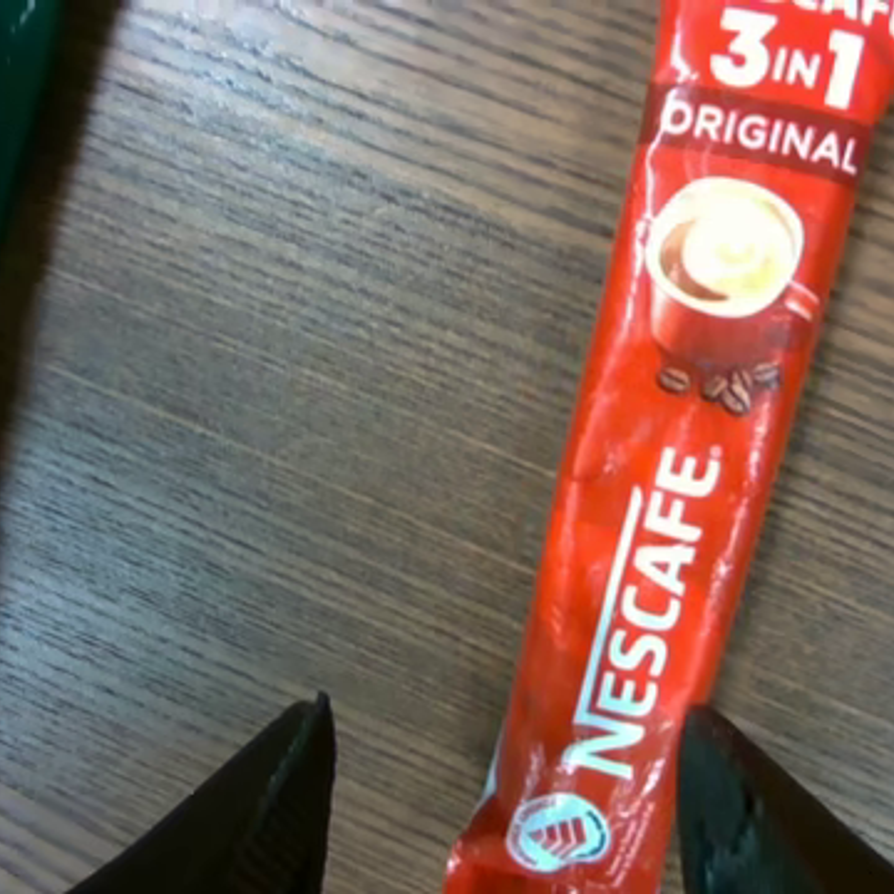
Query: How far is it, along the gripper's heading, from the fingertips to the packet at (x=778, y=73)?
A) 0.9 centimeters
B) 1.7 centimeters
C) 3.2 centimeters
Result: C
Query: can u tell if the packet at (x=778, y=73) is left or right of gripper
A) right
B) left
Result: A
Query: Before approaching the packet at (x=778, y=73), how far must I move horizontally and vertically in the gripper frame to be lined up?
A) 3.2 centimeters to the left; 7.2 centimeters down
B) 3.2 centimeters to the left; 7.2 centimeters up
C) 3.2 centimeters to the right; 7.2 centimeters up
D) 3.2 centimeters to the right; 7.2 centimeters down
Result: C
